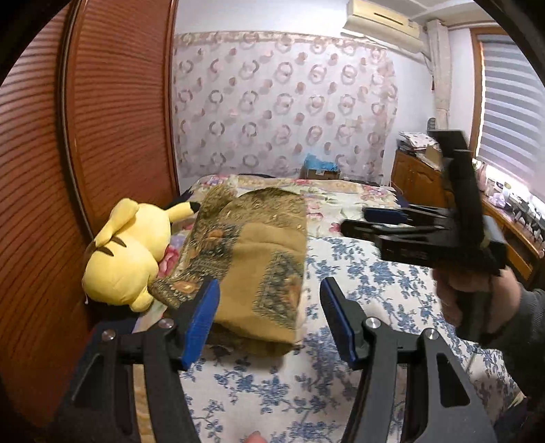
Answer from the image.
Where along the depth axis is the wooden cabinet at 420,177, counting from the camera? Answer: It's 1.60 m away.
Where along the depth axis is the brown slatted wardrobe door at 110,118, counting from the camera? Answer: It's 0.50 m away.
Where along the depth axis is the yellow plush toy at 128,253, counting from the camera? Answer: It's 0.47 m away.
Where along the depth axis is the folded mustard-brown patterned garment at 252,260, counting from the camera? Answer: It's 0.27 m away.
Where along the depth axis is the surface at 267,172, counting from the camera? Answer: It's 2.09 m away.
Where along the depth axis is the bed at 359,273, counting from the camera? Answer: It's 0.33 m away.
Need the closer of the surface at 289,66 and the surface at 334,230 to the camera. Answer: The surface at 334,230 sits closer.
